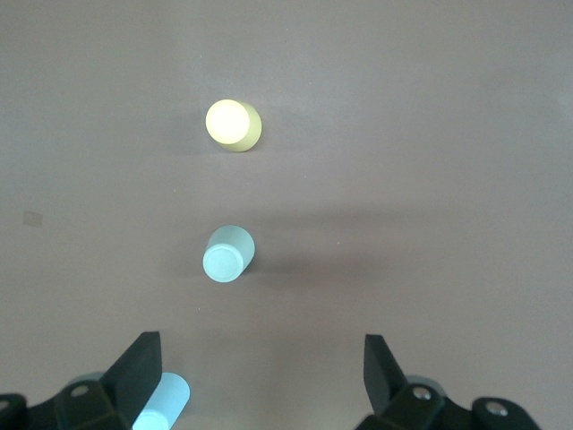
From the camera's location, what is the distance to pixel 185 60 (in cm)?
51.0

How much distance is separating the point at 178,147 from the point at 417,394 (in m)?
0.503

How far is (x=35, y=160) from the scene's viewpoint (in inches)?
21.14

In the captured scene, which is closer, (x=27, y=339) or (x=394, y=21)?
(x=394, y=21)

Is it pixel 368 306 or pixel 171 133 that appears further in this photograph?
pixel 368 306

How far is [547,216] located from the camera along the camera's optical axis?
547 mm

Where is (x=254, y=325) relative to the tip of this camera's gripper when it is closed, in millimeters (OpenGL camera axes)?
(-47, -125, -421)

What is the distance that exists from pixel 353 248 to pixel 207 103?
320mm

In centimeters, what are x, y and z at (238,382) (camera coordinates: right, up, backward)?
(-8.8, -29.0, -60.3)

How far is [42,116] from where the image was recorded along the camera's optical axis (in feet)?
1.723

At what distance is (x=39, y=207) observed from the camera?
0.550 m

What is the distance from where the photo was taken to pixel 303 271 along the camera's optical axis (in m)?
0.567

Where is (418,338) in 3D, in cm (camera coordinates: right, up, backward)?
(22.1, -20.7, -58.6)

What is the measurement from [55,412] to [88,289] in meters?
0.552

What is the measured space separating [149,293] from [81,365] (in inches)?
7.33

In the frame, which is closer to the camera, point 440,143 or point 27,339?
point 440,143

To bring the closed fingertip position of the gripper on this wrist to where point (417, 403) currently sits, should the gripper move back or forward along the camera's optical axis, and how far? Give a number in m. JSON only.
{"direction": "back", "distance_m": 0.064}

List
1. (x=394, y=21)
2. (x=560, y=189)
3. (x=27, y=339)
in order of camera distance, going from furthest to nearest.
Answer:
(x=27, y=339) > (x=560, y=189) > (x=394, y=21)

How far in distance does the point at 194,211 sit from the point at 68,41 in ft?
1.013

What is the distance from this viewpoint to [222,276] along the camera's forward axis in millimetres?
486

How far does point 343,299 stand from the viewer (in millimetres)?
575

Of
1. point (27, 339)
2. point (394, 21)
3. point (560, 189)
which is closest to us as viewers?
point (394, 21)

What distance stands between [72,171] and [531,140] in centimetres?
71.3

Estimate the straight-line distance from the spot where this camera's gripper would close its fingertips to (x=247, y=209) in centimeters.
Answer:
39.6

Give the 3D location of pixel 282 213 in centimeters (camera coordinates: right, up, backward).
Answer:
(-1.0, 0.4, -55.0)

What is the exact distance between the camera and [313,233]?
556 millimetres

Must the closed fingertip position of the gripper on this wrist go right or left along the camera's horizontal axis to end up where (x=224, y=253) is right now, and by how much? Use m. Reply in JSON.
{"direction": "left", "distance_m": 0.077}
